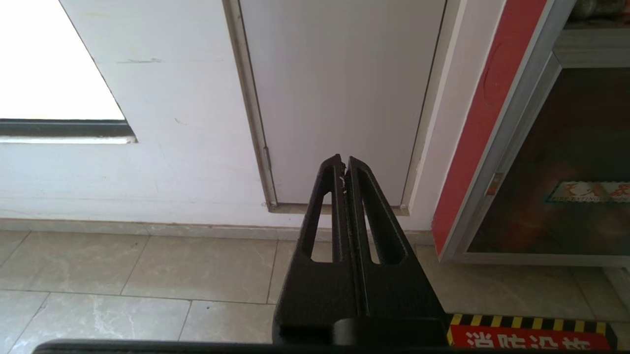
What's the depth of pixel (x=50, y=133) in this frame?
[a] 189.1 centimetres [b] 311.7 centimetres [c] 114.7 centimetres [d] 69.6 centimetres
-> c
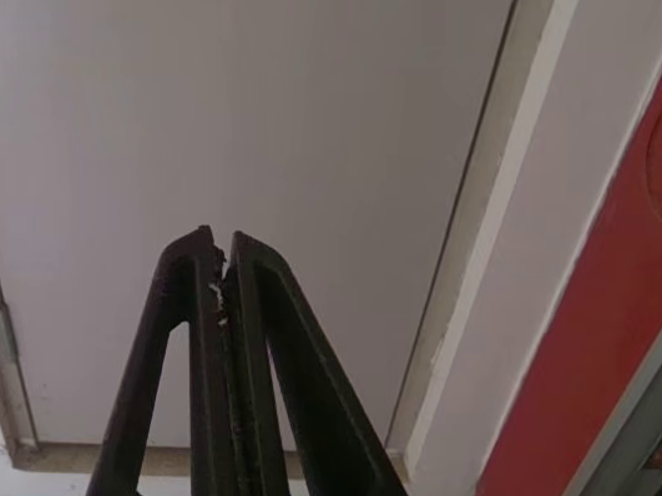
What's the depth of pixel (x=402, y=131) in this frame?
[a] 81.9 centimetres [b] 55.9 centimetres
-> a
